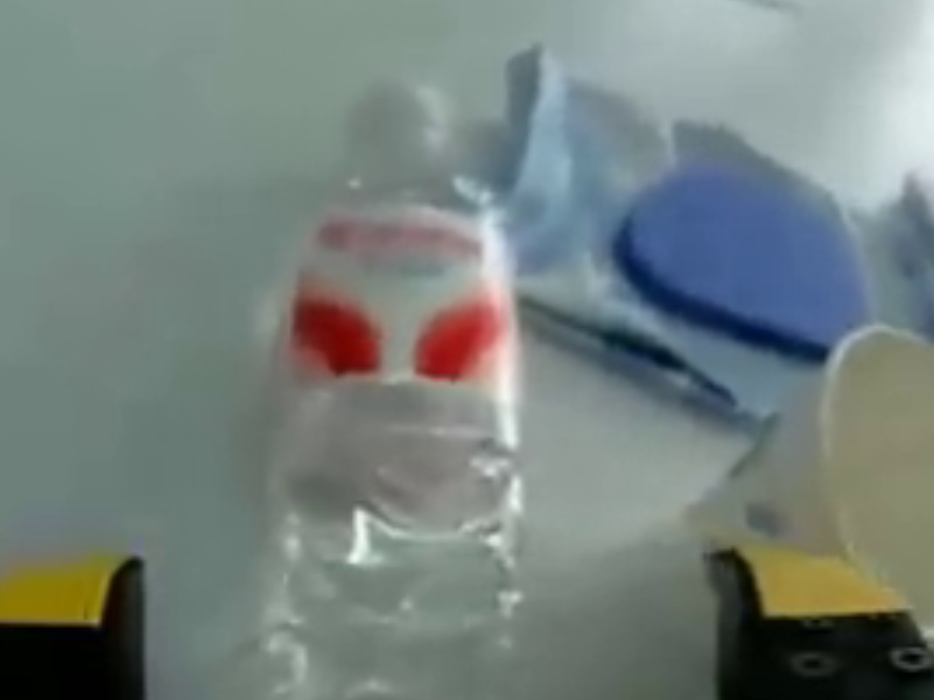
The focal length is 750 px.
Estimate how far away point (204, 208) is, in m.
0.226
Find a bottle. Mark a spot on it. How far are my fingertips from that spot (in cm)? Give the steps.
Where the fingertips would meet: pixel (397, 535), depth ≈ 12.4 cm
Bottle: pixel (365, 663), depth ≈ 15.0 cm
Forward = object depth - fingertip depth = 15.0 - 12.4 = 2.6 cm
Right of the fingertips ≈ -0.8 cm
Down from the fingertips ≈ 4.4 cm
Total distance = √(forward² + right² + down²) = √(2.6² + (-0.8)² + 4.4²) = 5.2 cm
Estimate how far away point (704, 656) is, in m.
0.166
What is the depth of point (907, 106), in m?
0.420
